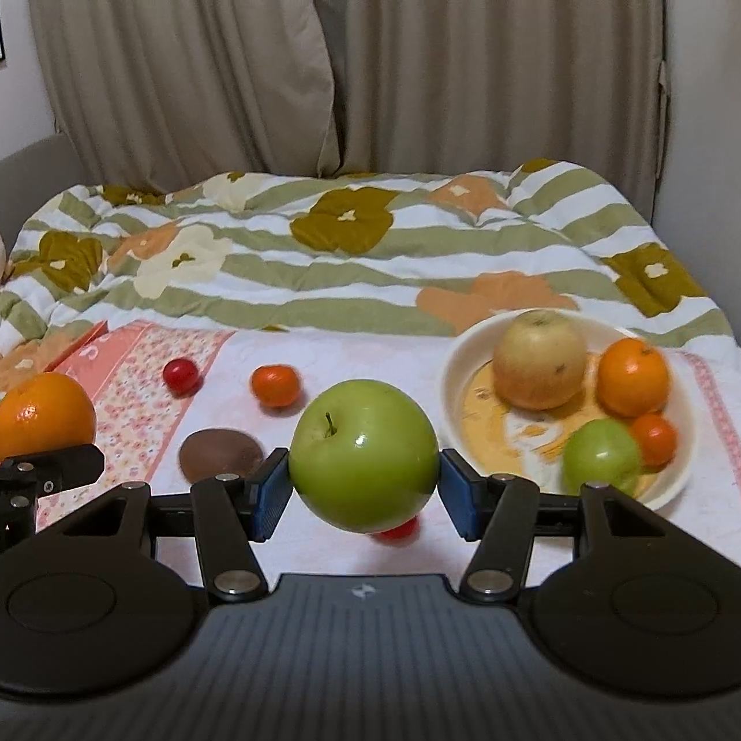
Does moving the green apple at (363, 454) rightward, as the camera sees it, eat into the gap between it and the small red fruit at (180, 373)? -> no
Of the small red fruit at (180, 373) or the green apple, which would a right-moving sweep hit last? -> the green apple
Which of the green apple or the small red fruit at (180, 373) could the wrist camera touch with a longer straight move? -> the small red fruit
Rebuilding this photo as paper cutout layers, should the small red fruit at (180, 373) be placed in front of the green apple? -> no
